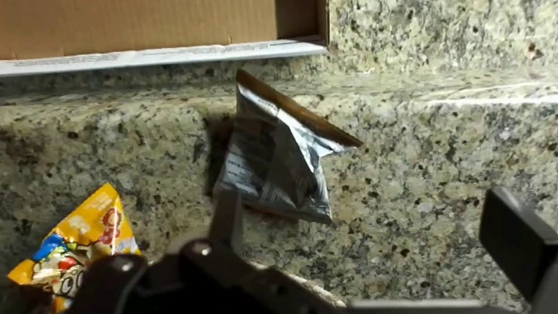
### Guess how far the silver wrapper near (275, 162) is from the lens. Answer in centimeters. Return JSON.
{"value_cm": 29.8}

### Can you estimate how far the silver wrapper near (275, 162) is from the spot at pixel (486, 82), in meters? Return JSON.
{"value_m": 0.191}

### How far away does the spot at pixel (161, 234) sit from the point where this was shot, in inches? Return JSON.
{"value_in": 13.8}

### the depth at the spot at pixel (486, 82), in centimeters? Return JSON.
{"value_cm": 35.8}

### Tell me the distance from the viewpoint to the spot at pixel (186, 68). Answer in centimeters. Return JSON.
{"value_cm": 41.4}

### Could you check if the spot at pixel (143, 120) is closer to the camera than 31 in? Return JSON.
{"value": true}

